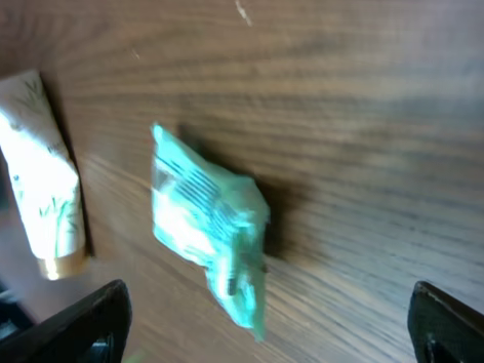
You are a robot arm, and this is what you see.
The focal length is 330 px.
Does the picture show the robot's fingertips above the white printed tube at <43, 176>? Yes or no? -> no
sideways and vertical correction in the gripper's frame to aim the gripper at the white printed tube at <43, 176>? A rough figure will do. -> left: 22 centimeters / down: 6 centimeters
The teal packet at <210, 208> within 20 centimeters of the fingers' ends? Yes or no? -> yes
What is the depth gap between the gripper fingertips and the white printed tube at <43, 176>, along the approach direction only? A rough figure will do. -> roughly 22 centimeters
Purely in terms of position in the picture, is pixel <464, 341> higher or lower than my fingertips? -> lower
